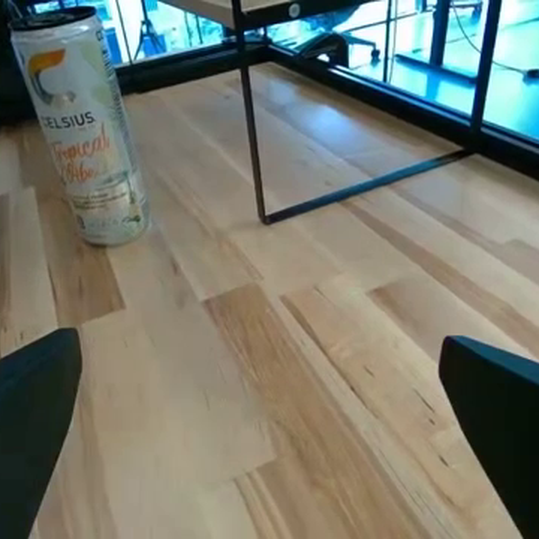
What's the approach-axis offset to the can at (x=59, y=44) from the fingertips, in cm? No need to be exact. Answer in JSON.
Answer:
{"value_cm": 21}
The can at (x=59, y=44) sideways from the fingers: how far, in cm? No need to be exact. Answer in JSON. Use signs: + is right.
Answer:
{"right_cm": -11}
